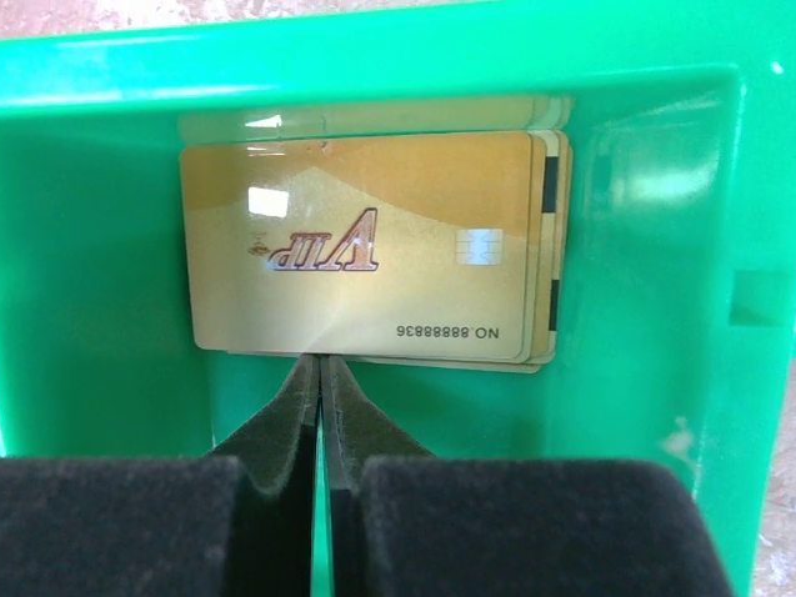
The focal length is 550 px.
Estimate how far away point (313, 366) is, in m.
0.131
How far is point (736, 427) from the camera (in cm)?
6.8
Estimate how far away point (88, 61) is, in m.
0.072
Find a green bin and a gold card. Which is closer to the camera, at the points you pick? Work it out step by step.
Green bin: pixel (45, 119), depth ≈ 7.9 cm
Gold card: pixel (361, 244), depth ≈ 13.4 cm
Depths: 7.9 < 13.4
Closer to the camera: green bin
